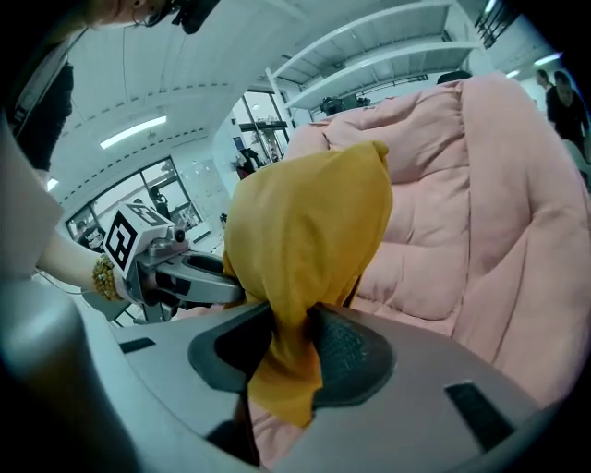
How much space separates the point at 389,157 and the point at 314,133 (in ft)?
0.846

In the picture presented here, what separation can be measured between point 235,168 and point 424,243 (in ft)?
15.613

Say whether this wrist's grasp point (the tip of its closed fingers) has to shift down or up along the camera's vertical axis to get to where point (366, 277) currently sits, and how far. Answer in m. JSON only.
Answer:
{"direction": "down", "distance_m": 0.045}

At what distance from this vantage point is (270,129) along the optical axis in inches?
183.27

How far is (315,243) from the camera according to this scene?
97 mm

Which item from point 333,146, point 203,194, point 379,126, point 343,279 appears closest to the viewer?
point 343,279

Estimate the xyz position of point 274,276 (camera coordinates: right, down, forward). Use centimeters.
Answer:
(-1.4, 3.0, 9.7)

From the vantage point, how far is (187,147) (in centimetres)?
308.7

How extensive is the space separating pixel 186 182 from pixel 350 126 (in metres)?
4.179

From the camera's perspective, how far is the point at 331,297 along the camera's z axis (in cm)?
10.3

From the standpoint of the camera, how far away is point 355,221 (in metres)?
0.099

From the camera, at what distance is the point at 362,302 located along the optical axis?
0.938 ft

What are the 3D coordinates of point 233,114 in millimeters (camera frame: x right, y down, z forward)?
(-2100, -4098, 3669)

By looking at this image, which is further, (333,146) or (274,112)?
(274,112)

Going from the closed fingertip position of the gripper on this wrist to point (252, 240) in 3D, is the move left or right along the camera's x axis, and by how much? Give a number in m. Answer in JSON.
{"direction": "left", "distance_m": 0.026}

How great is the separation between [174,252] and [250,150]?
16.732 ft

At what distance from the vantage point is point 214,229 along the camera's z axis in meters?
3.600

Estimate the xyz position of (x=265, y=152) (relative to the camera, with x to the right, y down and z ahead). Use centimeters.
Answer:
(-107.9, -299.2, 466.7)

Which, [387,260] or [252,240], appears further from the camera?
[387,260]

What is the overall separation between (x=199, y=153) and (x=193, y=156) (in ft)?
0.680

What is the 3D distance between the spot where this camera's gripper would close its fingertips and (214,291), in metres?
0.077

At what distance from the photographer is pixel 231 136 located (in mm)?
3809

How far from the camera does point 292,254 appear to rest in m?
0.096

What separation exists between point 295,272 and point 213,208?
4179mm

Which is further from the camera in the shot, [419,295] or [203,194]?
[203,194]

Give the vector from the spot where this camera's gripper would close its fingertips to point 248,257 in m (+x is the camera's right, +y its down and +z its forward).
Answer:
(-0.030, -0.035, 0.003)

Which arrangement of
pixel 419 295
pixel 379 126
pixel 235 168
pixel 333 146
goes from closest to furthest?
pixel 419 295, pixel 379 126, pixel 333 146, pixel 235 168
